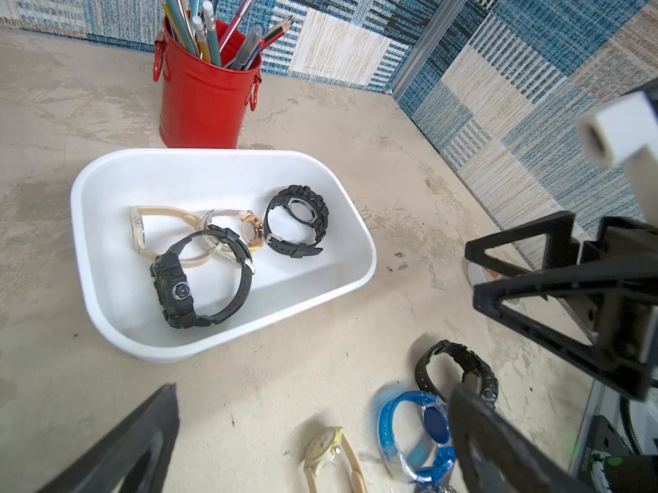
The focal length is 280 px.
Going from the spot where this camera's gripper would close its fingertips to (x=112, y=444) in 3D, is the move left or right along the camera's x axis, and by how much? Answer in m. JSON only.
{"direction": "left", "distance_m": 0.046}

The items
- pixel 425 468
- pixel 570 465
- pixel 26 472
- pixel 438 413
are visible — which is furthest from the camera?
pixel 570 465

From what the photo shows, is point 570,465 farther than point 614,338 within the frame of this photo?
Yes

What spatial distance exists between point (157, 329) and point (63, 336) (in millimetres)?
58

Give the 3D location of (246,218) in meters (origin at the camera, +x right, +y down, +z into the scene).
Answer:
(-0.090, -0.029, 0.292)

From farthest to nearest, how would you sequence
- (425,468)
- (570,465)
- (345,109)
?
(345,109) → (570,465) → (425,468)

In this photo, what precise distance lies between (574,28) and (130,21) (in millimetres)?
730

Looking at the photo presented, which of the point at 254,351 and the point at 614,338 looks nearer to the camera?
the point at 614,338

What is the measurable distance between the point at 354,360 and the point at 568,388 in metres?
0.380

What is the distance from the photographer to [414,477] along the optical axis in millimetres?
230

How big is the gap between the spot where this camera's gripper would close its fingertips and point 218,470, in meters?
0.153

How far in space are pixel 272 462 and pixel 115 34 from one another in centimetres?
53.6

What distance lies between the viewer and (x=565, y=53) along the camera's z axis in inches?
20.29

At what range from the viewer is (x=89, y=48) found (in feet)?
1.090

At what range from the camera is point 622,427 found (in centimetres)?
45.1

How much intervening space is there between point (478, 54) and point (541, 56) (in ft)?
0.390

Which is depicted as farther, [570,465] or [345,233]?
[570,465]

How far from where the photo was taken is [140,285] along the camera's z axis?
0.220m

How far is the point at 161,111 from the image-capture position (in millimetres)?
301

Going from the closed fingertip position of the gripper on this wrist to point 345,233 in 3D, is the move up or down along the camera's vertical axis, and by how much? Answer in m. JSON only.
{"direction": "up", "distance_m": 0.063}

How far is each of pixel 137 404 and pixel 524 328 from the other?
0.255m

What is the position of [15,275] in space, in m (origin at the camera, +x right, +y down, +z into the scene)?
(-0.226, 0.020, 0.188)

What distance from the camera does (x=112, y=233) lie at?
0.724 ft

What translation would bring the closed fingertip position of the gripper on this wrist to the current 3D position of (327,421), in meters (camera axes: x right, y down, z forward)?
(0.003, 0.094, 0.146)

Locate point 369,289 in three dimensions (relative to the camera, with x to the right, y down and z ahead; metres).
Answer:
(0.048, 0.049, 0.343)

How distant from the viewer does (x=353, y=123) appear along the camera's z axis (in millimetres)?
555

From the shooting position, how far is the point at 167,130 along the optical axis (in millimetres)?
301
